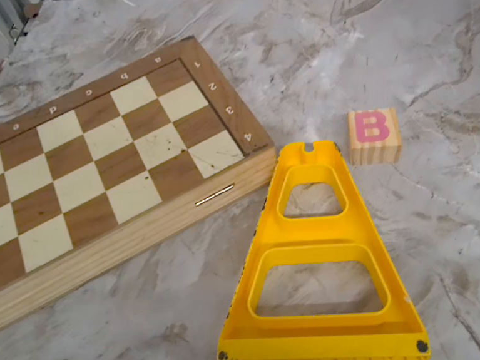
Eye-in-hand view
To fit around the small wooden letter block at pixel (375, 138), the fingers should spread 31 mm.
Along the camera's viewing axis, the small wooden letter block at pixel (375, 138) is 256 mm out.
